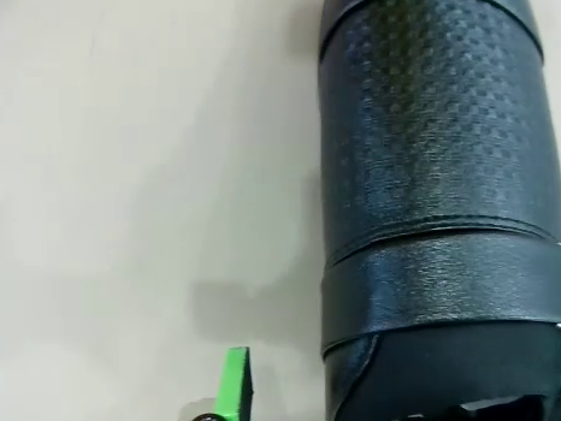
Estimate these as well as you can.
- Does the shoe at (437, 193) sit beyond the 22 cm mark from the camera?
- No
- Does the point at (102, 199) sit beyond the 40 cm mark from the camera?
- No
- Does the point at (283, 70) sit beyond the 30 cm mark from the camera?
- No
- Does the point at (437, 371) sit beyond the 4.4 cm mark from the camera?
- Yes
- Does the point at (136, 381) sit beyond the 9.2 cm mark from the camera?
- Yes
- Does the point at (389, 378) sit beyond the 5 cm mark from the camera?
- Yes
